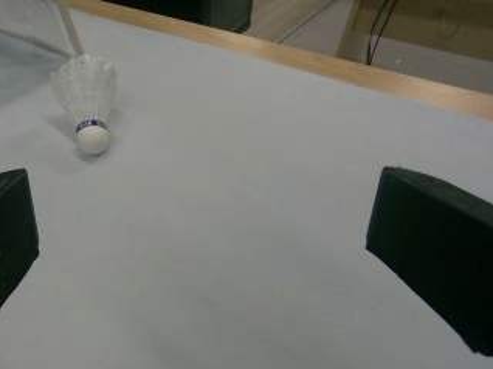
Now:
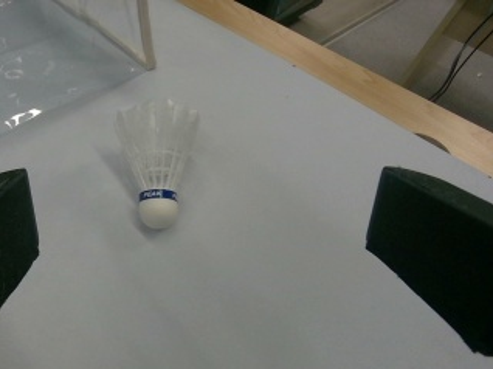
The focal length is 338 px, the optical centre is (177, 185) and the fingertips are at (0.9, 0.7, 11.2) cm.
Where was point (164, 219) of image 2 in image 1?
[97, 142]
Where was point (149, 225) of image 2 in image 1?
[86, 151]
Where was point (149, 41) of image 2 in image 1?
[75, 35]
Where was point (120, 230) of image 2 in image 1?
[65, 162]
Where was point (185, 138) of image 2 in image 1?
[105, 84]
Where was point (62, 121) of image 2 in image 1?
[12, 105]
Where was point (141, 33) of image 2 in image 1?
[67, 30]
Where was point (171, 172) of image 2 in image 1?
[97, 108]
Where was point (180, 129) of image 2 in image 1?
[99, 76]
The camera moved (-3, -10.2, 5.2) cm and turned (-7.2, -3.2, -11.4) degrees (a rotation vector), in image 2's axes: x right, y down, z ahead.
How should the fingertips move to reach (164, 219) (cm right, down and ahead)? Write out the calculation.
Same point in image 1: (97, 142)
Lens distortion: small
Without the rotation = (97, 142) rotated by (7.2, 3.2, 11.4) degrees = (129, 85)
Disparity in y = 85 − 219 = -134 px
Pixels from centre = 85 − 185 = -100 px
Depth = (focal length × move down − pixels from centre × move ahead) ÷ disparity = (338 × (-10.2) − (-100) × 5.2) ÷ (-134) = (-3447.6 − (-520)) ÷ (-134) = -2927.6 ÷ (-134) = 21.8 cm
Right of the camera = (x − centre x) × depth ÷ focal length = (164 − 177) × 21.8 ÷ 338 = -0.8 cm
Down from the camera = (y − centre y) × depth ÷ focal length = (219 − 185) × 21.8 ÷ 338 = 2.2 cm
From the fingertips = (right, down, depth) − fingertips = (-0.8, 2.2, 21.8) − (0.9, 0.7, 11.2) = (-1.7, 1.5, 10.6) cm
Between the fingers? no
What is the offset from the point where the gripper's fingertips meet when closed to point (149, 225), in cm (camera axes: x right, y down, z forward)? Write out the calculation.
Same point in image 1: (86, 151)
Lens distortion: small
Without the rotation = (86, 151) rotated by (7.2, 3.2, 11.4) degrees = (117, 92)
Disparity in y = 92 − 225 = -133 px
Pixels from centre = 92 − 185 = -93 px
Depth = (focal length × move down − pixels from centre × move ahead) ÷ disparity = (338 × (-10.2) − (-93) × 5.2) ÷ (-133) = (-3447.6 − (-483.6)) ÷ (-133) = -2964 ÷ (-133) = 22.3 cm
Right of the camera = (x − centre x) × depth ÷ focal length = (149 − 177) × 22.3 ÷ 338 = -1.8 cm
Down from the camera = (y − centre y) × depth ÷ focal length = (225 − 185) × 22.3 ÷ 338 = 2.6 cm
From the fingertips = (right, down, depth) − fingertips = (-1.8, 2.6, 22.3) − (0.9, 0.7, 11.2) = (-2.7, 1.9, 11.1) cm
Between the fingers? no
